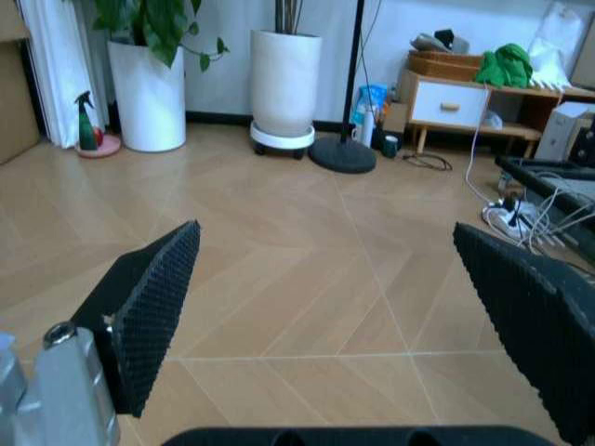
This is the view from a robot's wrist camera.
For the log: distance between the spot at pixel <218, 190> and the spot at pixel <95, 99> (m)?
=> Approximately 0.90 meters
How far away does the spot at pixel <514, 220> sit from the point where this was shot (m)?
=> Approximately 1.39 meters
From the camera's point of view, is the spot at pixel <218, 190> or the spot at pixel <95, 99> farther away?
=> The spot at pixel <95, 99>
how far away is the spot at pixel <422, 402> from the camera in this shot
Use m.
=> Approximately 0.74 meters
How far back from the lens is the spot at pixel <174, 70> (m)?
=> Approximately 1.61 meters
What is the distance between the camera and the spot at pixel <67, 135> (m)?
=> Approximately 1.59 meters
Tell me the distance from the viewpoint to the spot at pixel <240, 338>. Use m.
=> Approximately 0.82 meters
